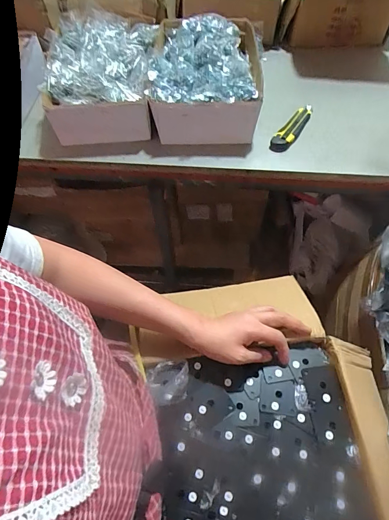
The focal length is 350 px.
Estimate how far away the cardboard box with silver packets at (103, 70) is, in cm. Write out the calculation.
Endpoints: (95, 10), (95, 144)
Actual size ≈ 30.0 cm
Size in the image = 144 − 10 = 134 px
Distance = focal length × actual size ÷ size in the image = 350 × 30.0 ÷ 134 = 78.4 cm
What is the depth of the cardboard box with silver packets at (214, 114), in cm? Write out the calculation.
Endpoints: (234, 18), (234, 144)
Actual size ≈ 27.8 cm
Size in the image = 144 − 18 = 126 px
Distance = focal length × actual size ÷ size in the image = 350 × 27.8 ÷ 126 = 77.2 cm
